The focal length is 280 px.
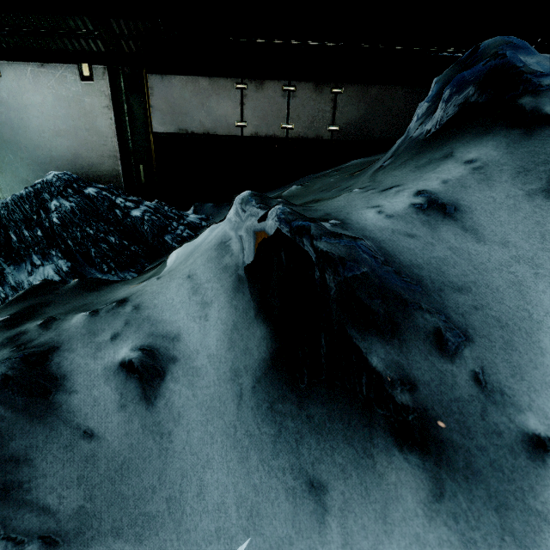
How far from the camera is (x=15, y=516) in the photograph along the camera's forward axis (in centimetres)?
86

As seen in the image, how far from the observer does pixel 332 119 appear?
3.16m

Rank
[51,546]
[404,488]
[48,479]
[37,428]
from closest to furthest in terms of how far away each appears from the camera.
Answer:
[404,488] < [51,546] < [48,479] < [37,428]

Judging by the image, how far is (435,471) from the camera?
0.76 m

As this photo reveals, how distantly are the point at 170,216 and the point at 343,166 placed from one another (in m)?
2.00

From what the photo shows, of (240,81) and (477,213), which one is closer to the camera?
(477,213)

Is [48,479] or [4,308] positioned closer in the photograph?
[48,479]

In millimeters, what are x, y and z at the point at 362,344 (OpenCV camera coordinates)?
(270, 214, 853)

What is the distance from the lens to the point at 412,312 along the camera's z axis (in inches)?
34.4

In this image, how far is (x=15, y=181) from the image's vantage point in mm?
3385

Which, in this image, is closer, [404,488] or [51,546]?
[404,488]

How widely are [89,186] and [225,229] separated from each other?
201cm

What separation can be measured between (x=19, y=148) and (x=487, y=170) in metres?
4.57

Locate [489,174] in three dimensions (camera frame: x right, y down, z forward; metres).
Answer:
(0.90, -0.42, 1.15)

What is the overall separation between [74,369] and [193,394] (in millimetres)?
541

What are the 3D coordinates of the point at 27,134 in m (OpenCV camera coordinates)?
(-2.89, -1.64, 3.20)

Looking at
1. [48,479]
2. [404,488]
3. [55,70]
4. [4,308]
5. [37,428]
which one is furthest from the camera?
[55,70]

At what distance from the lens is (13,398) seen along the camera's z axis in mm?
1048

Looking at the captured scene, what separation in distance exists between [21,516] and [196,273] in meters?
1.04

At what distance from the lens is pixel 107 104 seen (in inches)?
122

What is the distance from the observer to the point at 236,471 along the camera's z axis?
934 mm

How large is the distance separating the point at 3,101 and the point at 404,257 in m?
4.51

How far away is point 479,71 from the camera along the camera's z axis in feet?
4.47
